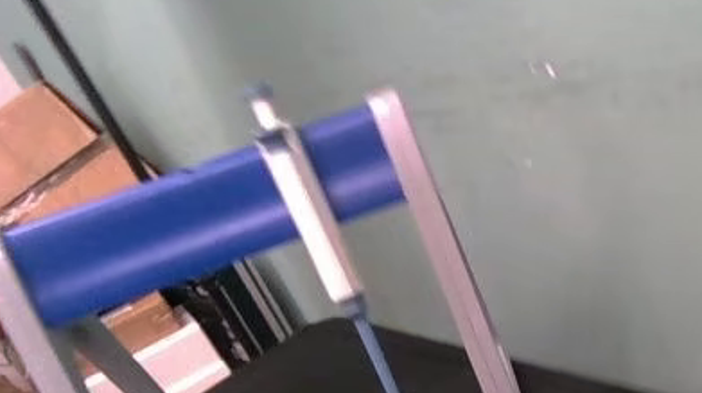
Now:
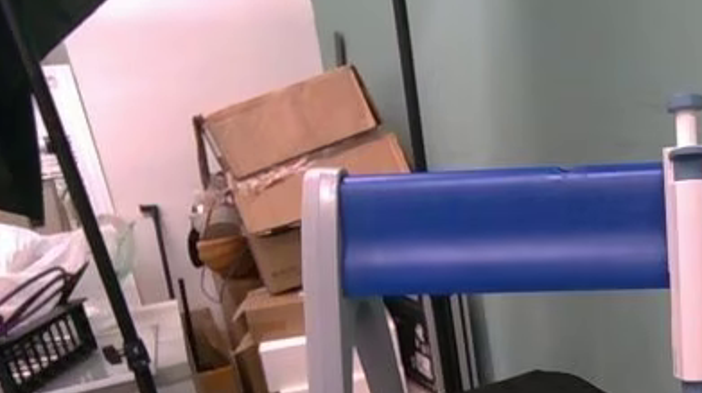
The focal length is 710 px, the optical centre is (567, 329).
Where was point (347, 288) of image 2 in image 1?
[48, 320]
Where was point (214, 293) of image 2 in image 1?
[0, 358]
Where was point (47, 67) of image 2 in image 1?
out of view
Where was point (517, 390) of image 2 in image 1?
[292, 346]
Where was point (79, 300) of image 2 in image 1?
out of view
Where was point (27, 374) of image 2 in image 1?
out of view
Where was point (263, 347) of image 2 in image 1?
hidden
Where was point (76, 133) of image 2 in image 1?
out of view
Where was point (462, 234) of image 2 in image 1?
[126, 247]
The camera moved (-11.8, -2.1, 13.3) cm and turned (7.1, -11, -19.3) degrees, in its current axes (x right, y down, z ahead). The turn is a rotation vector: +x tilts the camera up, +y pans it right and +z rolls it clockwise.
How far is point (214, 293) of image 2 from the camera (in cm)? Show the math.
Same point in image 1: (0, 358)
Lens distortion: too large to triangulate
Estimated depth ~ 225.4 cm
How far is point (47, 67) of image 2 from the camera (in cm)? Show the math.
Same point in image 1: out of view, so can't triangulate
Estimated depth ~ 200.9 cm
